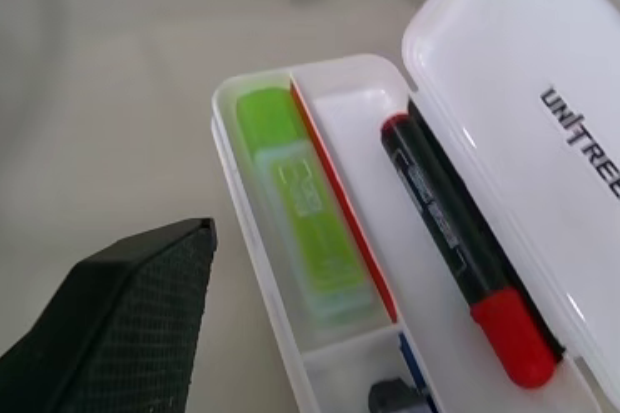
Query: Estimate how far the pencil case at (532, 335) lies from the red marker at (467, 257) in the physical scene. No need to be exact.
Result: It comes to 0.04 metres.
